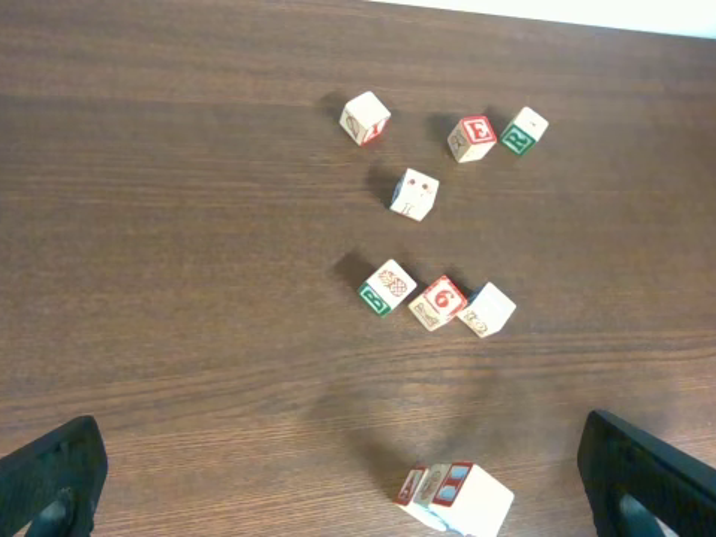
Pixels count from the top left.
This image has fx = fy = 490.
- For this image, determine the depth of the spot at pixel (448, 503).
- 28.2 cm
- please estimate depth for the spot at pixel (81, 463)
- 8.6 cm
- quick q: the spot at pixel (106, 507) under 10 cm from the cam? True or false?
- False
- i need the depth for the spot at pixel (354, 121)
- 44.1 cm
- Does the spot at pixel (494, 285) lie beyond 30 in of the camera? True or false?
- False
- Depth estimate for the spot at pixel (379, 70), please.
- 49.8 cm
